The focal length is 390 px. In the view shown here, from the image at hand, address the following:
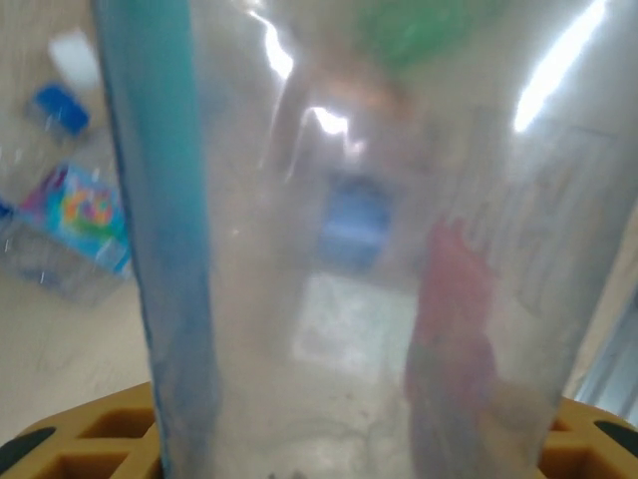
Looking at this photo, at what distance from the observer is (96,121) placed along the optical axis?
0.866 ft

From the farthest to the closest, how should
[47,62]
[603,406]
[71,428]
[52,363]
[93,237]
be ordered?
[603,406]
[47,62]
[52,363]
[93,237]
[71,428]

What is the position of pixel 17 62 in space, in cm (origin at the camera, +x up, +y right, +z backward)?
(12.0, -20.4, -26.4)

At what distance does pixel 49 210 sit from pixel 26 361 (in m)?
0.10

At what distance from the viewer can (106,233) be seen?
0.20 metres

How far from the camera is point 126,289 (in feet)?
0.82

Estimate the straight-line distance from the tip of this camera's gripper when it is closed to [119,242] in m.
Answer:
0.16

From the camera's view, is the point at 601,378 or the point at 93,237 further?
the point at 601,378

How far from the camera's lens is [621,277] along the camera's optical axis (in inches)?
13.60

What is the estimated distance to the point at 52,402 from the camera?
0.747ft

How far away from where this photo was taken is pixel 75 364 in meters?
0.23

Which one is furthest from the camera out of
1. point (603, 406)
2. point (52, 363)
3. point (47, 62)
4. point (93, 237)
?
point (603, 406)

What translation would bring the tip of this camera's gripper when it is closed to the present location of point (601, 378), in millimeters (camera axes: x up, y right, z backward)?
(-83, 236, -223)

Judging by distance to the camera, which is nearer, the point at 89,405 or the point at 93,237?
the point at 89,405

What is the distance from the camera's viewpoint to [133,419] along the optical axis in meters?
0.07

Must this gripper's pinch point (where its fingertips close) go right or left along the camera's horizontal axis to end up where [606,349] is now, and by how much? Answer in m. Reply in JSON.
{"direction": "right", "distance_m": 0.246}

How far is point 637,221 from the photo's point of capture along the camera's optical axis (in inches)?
14.29

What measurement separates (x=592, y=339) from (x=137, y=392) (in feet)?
1.22

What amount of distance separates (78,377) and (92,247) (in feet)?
0.30

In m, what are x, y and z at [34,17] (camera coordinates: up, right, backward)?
(0.156, -0.199, -0.273)

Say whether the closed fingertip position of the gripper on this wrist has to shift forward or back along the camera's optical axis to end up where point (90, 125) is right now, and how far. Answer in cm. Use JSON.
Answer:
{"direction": "forward", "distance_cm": 16.5}

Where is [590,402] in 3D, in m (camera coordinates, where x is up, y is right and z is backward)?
(-0.134, 0.223, -0.311)

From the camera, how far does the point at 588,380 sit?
31.5cm

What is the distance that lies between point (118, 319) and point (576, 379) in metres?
0.35

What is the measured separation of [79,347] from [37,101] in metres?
0.15

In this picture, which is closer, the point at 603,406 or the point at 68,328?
the point at 68,328

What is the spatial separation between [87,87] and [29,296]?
0.442 feet
